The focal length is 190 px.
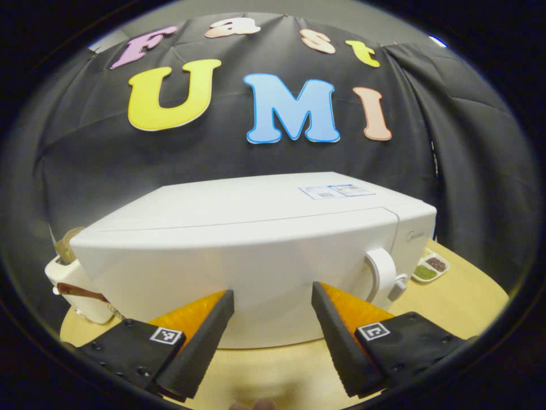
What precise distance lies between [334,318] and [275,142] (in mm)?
601

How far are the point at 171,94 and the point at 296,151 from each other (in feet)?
1.666

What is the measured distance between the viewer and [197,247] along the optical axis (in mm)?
117

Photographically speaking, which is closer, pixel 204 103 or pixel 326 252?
pixel 326 252

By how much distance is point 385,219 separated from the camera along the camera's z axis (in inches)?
5.58

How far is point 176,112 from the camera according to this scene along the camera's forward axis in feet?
1.506

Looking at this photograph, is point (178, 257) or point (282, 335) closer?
point (178, 257)

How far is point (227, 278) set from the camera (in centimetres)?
13.0

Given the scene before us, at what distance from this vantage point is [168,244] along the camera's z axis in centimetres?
11.5

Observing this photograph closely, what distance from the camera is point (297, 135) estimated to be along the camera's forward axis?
23.75 inches

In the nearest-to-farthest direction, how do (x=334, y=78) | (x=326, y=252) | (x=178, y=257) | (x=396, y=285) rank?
(x=178, y=257), (x=326, y=252), (x=396, y=285), (x=334, y=78)

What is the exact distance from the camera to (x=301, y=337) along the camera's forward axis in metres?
0.194

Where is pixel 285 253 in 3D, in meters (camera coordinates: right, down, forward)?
(0.009, 0.040, 0.130)

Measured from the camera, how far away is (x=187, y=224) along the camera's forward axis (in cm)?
14.4

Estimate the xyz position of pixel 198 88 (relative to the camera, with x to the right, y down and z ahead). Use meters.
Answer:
(-0.249, -0.453, 0.458)

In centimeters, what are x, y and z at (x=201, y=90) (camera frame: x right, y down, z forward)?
(-23.7, -44.5, 46.4)

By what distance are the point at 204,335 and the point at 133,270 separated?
0.320 feet

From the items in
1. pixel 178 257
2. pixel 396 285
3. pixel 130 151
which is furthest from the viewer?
pixel 130 151

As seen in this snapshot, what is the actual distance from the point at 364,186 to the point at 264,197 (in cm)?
16.0

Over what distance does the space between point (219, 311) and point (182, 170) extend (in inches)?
20.82

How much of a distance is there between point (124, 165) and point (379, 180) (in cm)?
100.9

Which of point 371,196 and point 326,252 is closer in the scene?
point 326,252

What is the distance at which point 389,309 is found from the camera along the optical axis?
10.36 inches
